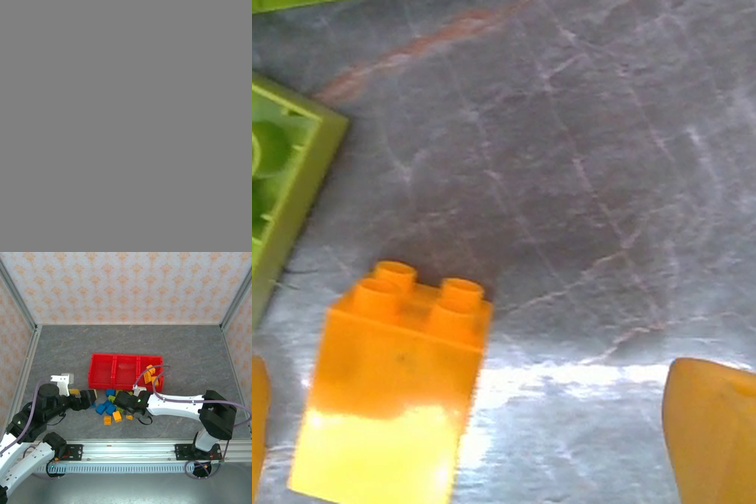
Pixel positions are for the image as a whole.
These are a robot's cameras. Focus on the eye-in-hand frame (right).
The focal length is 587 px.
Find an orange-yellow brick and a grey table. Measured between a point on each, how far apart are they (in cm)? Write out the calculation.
Orange-yellow brick: at (388, 404), depth ≈ 11.2 cm
Grey table: at (699, 112), depth ≈ 13.3 cm
Gap in the image plane ≈ 8.9 cm
Depth gap = 13.3 − 11.2 = 2.1 cm
Distance = √(gap in the image plane² + depth gap²) = √(8.9² + 2.1²) = 9.1 cm
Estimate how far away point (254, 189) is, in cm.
13.3
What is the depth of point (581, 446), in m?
0.142
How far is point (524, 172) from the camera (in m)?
0.138
